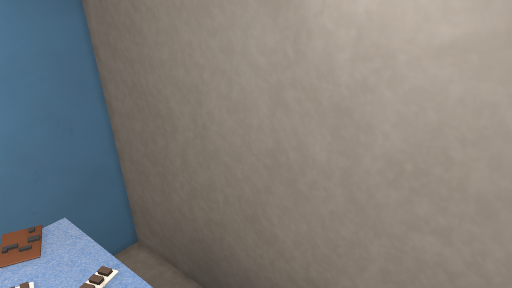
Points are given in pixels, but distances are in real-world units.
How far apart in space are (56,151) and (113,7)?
80.8cm

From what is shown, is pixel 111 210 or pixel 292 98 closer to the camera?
pixel 292 98

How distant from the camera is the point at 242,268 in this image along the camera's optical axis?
223.2 centimetres

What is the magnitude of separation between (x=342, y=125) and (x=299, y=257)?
0.647m

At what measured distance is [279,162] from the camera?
5.784ft

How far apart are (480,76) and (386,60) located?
9.71 inches

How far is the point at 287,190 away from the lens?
179.0cm

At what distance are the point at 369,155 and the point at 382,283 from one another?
46.4 centimetres

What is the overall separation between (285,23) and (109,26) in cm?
111.7

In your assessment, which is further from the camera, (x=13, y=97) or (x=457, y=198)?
(x=13, y=97)

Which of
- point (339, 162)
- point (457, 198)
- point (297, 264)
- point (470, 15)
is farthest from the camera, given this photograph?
point (297, 264)

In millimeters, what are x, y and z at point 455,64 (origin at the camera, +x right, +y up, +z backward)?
(475, 189, -1162)

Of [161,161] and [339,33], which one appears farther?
[161,161]

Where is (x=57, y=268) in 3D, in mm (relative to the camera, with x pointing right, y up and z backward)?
(-696, -437, -1711)

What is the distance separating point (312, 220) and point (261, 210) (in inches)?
10.71

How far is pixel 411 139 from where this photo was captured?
52.25 inches

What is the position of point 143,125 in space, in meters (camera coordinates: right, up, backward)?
(-0.554, 0.091, -2.404)

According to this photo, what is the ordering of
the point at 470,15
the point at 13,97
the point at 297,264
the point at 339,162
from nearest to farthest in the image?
the point at 470,15 < the point at 339,162 < the point at 297,264 < the point at 13,97

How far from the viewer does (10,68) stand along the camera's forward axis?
2.225 metres

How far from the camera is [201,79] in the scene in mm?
1916

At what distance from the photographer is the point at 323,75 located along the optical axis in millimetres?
1465

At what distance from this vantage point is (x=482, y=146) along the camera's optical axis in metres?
1.190

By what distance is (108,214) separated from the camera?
9.216 ft
